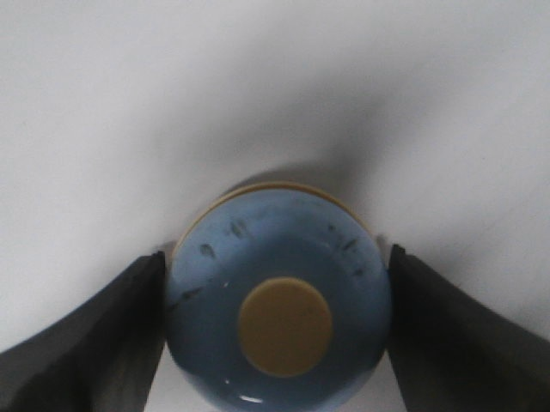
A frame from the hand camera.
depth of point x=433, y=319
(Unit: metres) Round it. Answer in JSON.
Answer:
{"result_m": 0.08}
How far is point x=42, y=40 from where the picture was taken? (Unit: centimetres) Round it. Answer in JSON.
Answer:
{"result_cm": 12}
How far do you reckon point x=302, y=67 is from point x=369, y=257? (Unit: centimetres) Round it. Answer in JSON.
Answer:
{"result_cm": 6}
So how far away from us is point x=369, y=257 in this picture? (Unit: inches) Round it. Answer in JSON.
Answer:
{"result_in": 4}
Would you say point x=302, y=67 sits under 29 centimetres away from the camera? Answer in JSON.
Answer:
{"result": true}
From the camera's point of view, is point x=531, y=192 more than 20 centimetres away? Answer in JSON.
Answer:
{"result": false}
